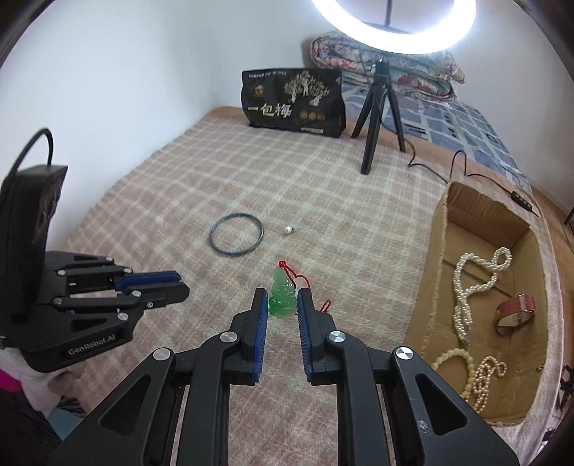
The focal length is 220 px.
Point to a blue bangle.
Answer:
(236, 238)

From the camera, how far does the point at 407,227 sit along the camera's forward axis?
0.25 metres

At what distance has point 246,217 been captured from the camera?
291 millimetres

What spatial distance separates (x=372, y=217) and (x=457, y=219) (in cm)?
13.1

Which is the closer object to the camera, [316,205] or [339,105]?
[316,205]

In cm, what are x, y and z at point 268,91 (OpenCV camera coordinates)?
(-3.1, -32.2, 40.6)

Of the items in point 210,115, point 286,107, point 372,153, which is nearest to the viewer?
point 372,153

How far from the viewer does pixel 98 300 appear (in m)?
0.10

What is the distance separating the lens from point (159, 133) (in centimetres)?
46.1

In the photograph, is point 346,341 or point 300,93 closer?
point 346,341

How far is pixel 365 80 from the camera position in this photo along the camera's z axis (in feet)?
2.58

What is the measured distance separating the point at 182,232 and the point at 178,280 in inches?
5.14

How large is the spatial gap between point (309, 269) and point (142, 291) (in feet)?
0.53

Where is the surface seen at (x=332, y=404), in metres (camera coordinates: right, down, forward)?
(0.043, 0.142, 0.145)

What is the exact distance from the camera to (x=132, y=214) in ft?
1.06

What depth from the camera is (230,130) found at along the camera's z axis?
485 millimetres

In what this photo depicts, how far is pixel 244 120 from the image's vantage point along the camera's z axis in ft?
1.69

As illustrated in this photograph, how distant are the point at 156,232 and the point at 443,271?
38.4 cm

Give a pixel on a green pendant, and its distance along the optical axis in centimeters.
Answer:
(283, 297), 13.2 centimeters
